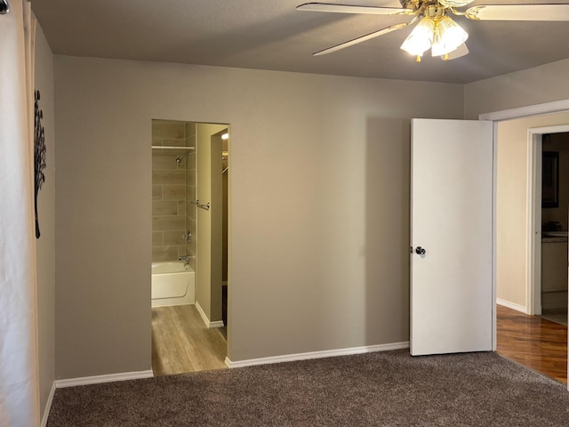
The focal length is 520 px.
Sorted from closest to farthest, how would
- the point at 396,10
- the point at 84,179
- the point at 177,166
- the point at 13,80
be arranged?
the point at 13,80 → the point at 396,10 → the point at 84,179 → the point at 177,166

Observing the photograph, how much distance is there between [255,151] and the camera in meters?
4.12

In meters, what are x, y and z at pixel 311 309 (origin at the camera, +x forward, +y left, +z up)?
(4.34, -0.22, -0.79)

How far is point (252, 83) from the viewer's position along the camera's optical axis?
4.09 m

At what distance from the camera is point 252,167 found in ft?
13.5

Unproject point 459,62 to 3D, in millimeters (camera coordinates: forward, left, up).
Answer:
(3859, -1287, 1110)

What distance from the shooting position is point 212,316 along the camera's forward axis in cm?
531

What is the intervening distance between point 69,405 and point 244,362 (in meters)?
1.32

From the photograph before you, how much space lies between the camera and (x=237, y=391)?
362 centimetres

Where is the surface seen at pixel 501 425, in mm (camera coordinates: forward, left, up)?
(3115, -1293, -1261)

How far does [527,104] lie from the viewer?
160 inches

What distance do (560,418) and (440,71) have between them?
8.53 ft

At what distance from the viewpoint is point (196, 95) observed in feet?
13.0

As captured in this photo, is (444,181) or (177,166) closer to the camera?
(444,181)

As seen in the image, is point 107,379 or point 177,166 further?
point 177,166

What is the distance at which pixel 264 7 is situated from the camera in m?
2.64

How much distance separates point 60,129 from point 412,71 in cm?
268

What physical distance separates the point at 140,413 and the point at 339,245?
201 cm

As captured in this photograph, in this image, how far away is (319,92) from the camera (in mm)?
4262

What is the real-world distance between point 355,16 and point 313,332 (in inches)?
101

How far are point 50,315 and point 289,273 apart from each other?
179cm

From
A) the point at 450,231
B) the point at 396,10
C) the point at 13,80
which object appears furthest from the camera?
the point at 450,231

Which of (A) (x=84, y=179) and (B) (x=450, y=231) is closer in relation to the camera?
(A) (x=84, y=179)
